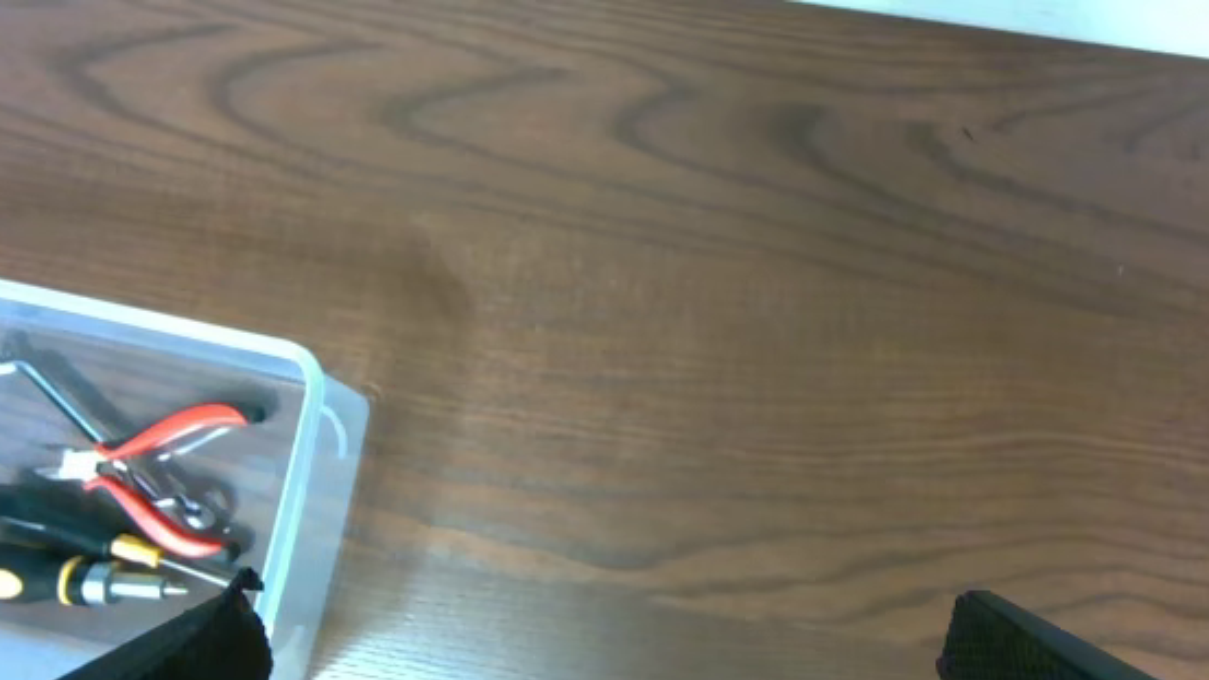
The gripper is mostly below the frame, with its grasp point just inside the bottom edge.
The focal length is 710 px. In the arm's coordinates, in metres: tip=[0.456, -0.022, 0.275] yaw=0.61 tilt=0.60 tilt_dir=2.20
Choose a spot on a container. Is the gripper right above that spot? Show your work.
Container: at (141, 361)
Going straight down, the gripper lands at: (609, 548)
Gap right in the image: about -0.263 m
Gap up in the image: about 0.100 m
Image right, in the arm's axes = (cos(yaw), sin(yaw)) = (cos(0.61), sin(0.61)) = (0.820, 0.573)
Image up, in the arm's axes = (-sin(yaw), cos(yaw)) = (-0.573, 0.820)
Move = gap right * image right + gap up * image up = -0.263 * (0.820, 0.573) + 0.100 * (-0.573, 0.820) = (-0.273, -0.069) m
Target = tip + move = (0.456, -0.022) + (-0.273, -0.069) = (0.183, -0.091) m
Distance to move = sqrt((-0.273)^2 + (-0.069)^2) = 0.282 m
Lined up (within 0.02 m)? 0.282 >= 0.02, so no
